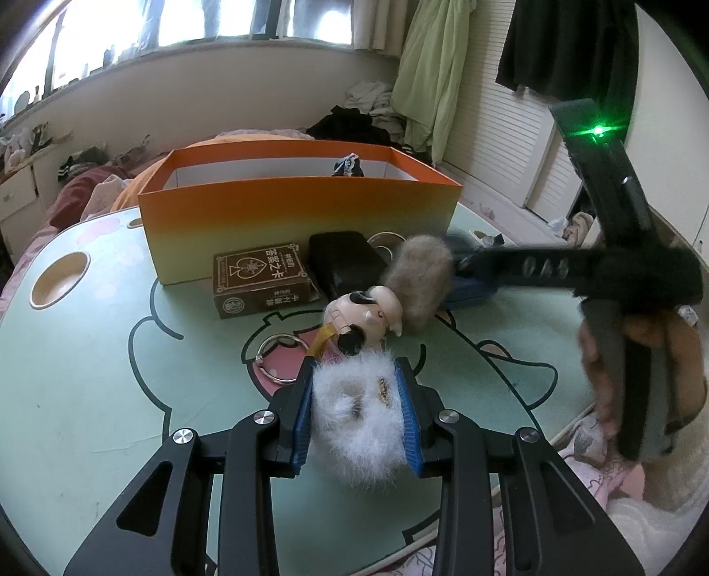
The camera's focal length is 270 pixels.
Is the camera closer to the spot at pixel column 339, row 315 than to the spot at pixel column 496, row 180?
yep

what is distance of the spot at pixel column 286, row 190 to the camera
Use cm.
15.1

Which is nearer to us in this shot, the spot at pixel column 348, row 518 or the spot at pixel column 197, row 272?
spot at pixel column 348, row 518

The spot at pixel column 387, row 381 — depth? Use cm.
10.0

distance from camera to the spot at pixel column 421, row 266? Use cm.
14.1

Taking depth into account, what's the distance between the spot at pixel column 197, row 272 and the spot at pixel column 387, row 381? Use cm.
14.3

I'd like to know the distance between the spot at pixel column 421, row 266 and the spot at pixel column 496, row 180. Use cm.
106.7

